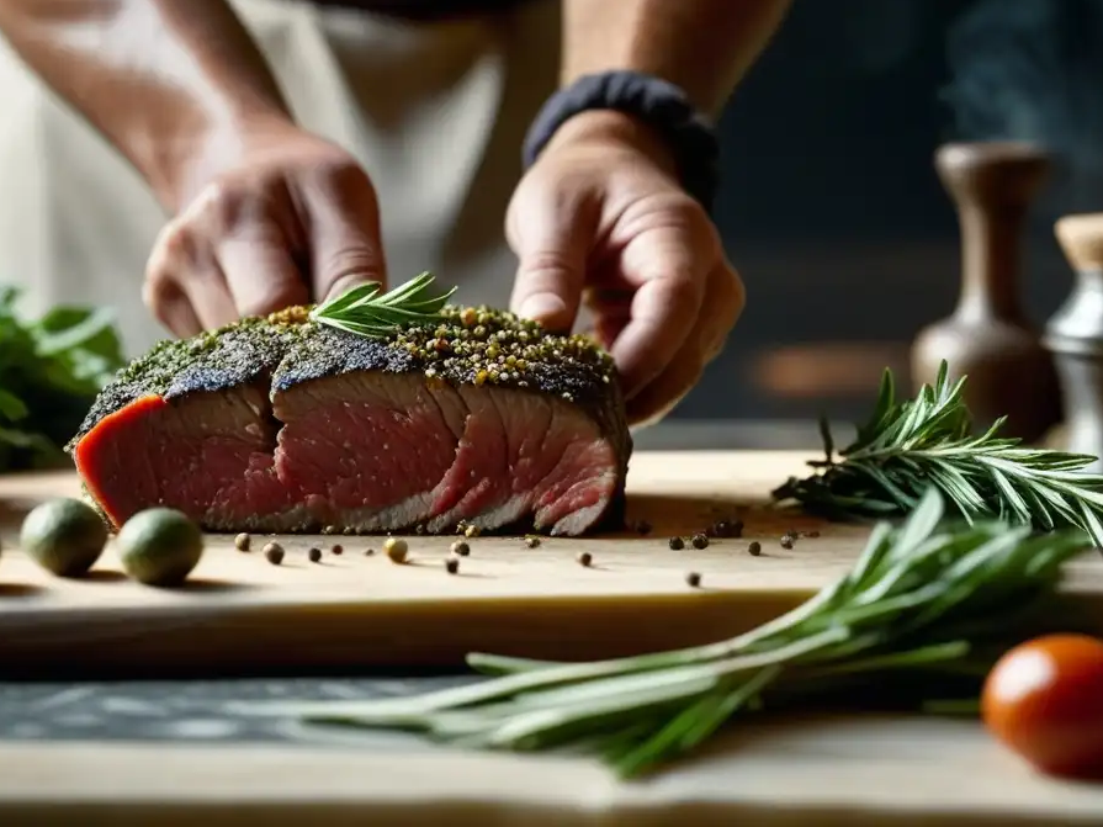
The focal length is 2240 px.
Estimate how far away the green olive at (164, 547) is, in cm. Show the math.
Edges: (115, 547), (203, 547)
True size ≈ 2.3 cm
Size in pixels = 203 - 115 = 88 px
Depth = focal length × true size / size in pixels = 2240 × 2.3 / 88 = 58.5 cm
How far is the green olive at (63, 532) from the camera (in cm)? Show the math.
Edges: (19, 536), (108, 536)
True size ≈ 2.4 cm
Size in pixels = 108 - 19 = 89 px
Depth = focal length × true size / size in pixels = 2240 × 2.4 / 89 = 60.4 cm
